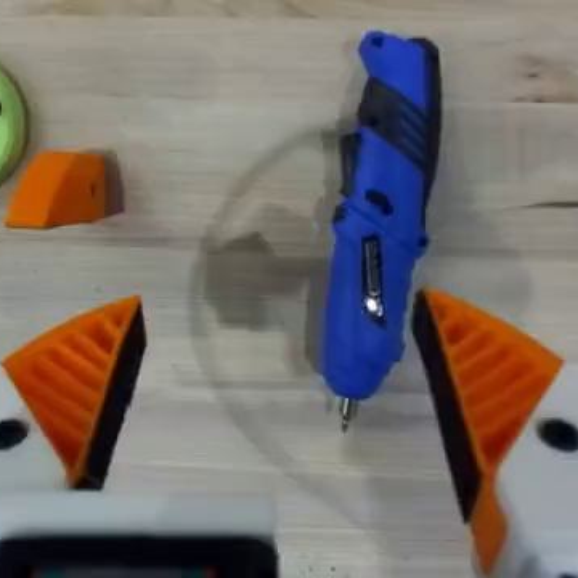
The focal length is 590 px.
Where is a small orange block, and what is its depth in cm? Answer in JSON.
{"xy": [60, 190], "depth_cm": 29.4}
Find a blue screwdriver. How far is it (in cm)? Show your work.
Location: (389, 151)
Edge pixels: (361, 398), (401, 39)
Span in the image = sqrt((401 - 361)^2 + (398 - 39)^2) = 361 px
Real span: about 19.8 cm
Depth = focal length * real span / span in the image = 590 * 19.8 / 361 = 32.4 cm
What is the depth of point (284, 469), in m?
0.387
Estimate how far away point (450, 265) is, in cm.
36.0
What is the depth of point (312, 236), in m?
0.362
